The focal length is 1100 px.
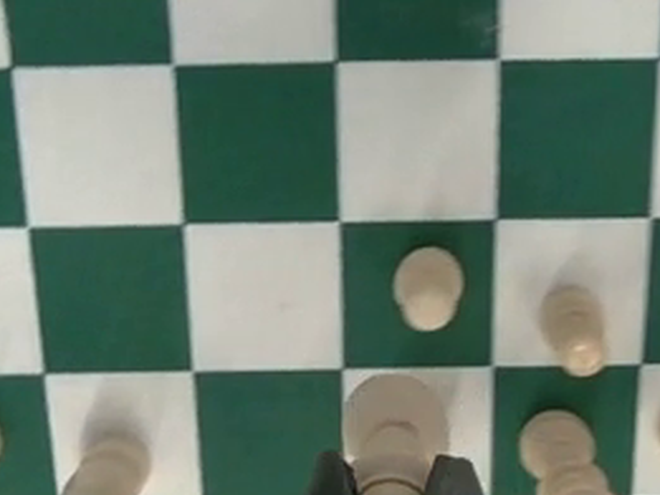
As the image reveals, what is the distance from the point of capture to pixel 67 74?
258 mm

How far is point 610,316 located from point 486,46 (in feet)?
0.235

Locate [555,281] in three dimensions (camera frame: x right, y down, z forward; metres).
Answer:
(0.055, 0.008, 0.262)

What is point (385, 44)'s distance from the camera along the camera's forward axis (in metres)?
0.252

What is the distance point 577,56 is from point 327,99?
0.190 feet

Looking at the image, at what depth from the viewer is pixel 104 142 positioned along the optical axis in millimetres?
261

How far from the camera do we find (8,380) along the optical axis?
0.276 meters

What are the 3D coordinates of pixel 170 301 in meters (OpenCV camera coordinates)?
(-0.038, 0.014, 0.269)

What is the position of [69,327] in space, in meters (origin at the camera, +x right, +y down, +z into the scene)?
(-0.063, 0.020, 0.272)

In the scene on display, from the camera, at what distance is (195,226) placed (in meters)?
0.264

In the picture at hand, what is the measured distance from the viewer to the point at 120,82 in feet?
0.846

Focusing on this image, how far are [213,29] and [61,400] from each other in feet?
0.325

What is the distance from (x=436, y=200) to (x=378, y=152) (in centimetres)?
1.8

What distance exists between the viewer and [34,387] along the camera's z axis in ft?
0.907

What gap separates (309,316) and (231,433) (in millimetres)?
37

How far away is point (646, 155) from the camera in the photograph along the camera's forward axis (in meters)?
0.254

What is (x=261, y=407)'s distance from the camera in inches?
10.79
